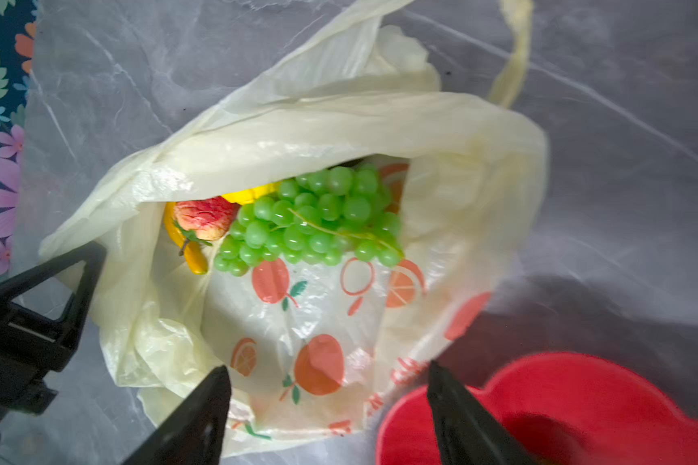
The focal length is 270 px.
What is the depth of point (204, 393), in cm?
8.2
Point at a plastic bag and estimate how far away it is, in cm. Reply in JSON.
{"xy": [323, 350], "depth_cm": 23.6}
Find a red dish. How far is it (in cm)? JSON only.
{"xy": [585, 414], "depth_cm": 16.9}
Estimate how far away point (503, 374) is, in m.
0.155
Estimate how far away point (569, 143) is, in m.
0.190
